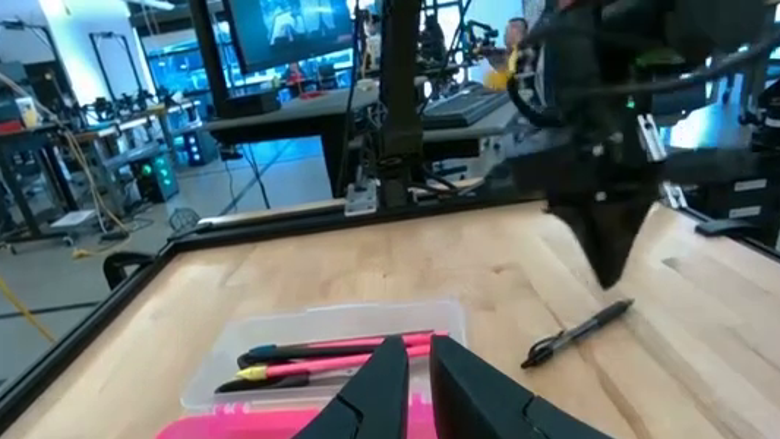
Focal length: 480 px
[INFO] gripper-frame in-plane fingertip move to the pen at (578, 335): right: 17 centimeters / down: 13 centimeters
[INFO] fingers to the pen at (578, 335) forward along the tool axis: 26 centimeters
